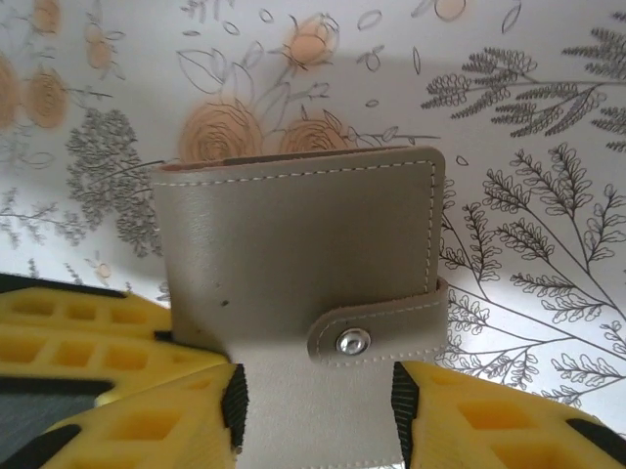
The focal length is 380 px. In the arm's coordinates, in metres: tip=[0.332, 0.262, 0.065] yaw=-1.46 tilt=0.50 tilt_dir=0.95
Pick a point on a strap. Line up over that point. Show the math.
Strap: at (378, 326)
Where the gripper would land: (340, 355)
Error right in the picture ≈ 0.010 m
Error up in the picture ≈ 0.007 m
Picture right, in the arm's axes = (cos(yaw), sin(yaw)) = (cos(-1.46), sin(-1.46)) = (0.111, -0.994)
Picture up, in the arm's axes = (-sin(yaw), cos(yaw)) = (0.994, 0.111)
Move = error right * picture right + error up * picture up = 0.010 * (0.111, -0.994) + 0.007 * (0.994, 0.111) = (0.008, -0.009) m
Target = tip + move = (0.332, 0.262) + (0.008, -0.009) = (0.340, 0.253) m
Length of the move = sqrt(0.008^2 + (-0.009)^2) = 0.012 m
Lined up to begin with (within 0.02 m)? 0.012 < 0.02, so yes
